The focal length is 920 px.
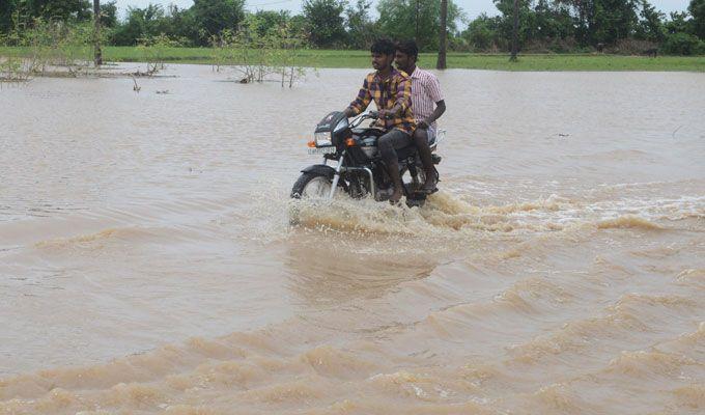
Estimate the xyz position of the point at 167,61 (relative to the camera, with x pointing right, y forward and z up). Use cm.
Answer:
(-924, 4575, 727)

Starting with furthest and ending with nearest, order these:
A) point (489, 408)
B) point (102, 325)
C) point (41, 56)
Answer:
point (41, 56) → point (102, 325) → point (489, 408)

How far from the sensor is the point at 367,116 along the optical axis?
868 cm

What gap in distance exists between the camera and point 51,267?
264 inches

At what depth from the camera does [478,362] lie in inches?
192

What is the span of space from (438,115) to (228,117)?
10.3m

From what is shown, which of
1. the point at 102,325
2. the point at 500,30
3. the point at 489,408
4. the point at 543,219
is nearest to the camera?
the point at 489,408

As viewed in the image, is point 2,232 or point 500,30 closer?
point 2,232

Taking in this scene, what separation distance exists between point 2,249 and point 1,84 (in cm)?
1928

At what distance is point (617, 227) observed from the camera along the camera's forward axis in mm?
8836

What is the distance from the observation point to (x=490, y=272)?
7.03m

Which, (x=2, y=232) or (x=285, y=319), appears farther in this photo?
(x=2, y=232)

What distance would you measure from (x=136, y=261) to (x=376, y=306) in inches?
82.8

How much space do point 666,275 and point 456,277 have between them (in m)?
1.63

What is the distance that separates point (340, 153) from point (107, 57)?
40.3m

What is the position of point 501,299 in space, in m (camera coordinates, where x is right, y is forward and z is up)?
(1.00, 6.13, -0.61)

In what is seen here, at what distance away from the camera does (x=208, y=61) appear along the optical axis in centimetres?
4600

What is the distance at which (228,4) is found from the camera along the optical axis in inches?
2712

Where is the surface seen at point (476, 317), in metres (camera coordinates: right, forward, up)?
(0.78, 5.76, -0.69)

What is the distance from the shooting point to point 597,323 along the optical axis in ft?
18.4

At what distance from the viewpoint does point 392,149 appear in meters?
8.51

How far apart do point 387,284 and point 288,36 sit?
2478cm

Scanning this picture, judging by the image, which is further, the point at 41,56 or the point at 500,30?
the point at 500,30
